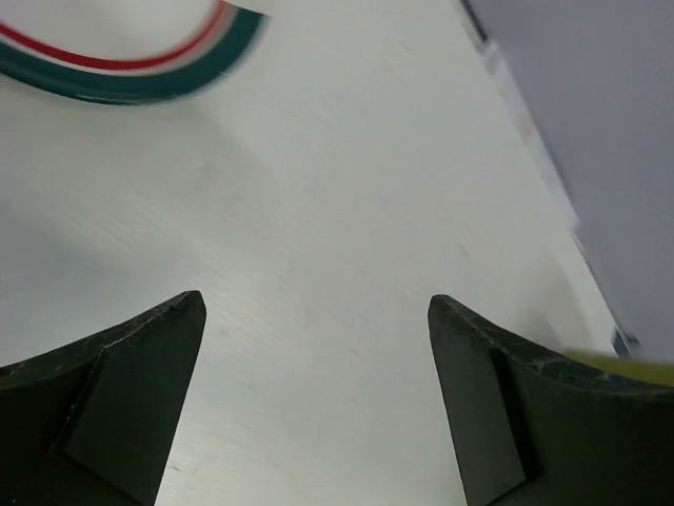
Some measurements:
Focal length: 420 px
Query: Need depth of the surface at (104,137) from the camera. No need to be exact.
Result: Its depth is about 203 mm.
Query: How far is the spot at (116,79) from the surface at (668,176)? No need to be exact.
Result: roughly 569 mm
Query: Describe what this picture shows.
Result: Two dark gripper fingers are held over a pale surface, with part of a curved object with green and red stripes at the top left and a grey area at the right.
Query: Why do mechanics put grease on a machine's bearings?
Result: Grease reduces friction and wear between the moving parts.
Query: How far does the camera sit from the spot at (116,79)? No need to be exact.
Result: About 196 mm.
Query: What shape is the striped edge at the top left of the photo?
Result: A curved arc
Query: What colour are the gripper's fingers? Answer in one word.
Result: Black
